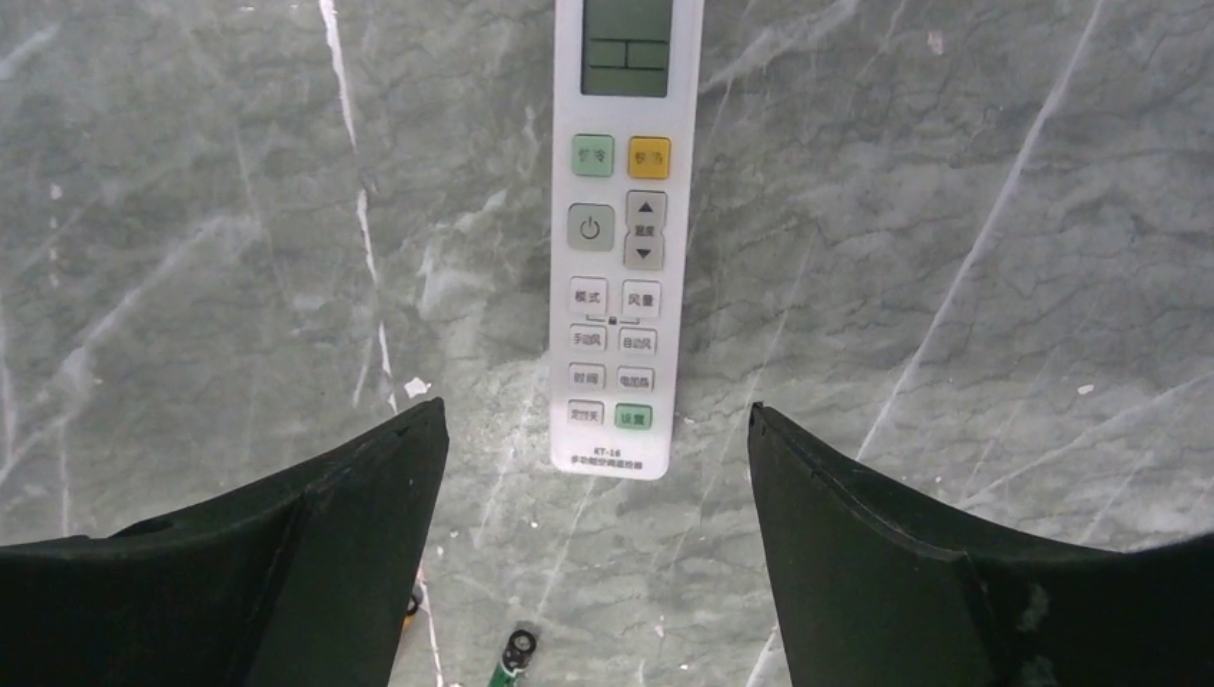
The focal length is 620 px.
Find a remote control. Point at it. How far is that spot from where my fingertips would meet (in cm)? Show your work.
Where the fingertips would meet: pixel (594, 418), depth ≈ 14.9 cm
Remote control: pixel (626, 63), depth ≈ 14.9 cm
Forward = object depth − fingertip depth = 14.9 − 14.9 = 0.0 cm
Right of the fingertips ≈ 0.8 cm
Down from the fingertips ≈ -8.5 cm
Distance = √(forward² + right² + down²) = √(0.0² + 0.8² + (-8.5)²) = 8.5 cm
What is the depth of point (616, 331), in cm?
16.7
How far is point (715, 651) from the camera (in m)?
0.216
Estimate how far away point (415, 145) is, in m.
0.178
